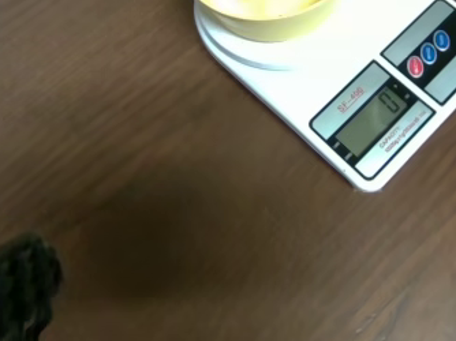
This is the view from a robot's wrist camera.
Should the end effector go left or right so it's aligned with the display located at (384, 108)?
right
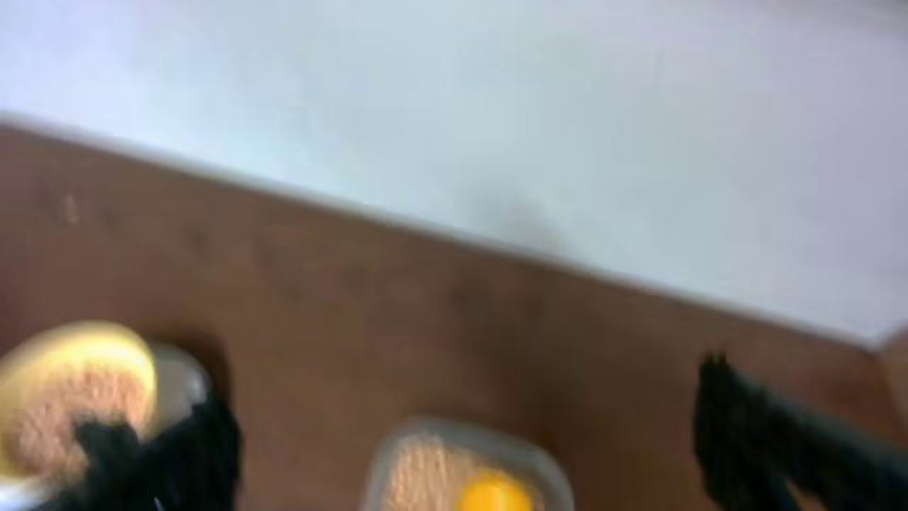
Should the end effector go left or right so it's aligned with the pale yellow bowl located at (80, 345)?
left
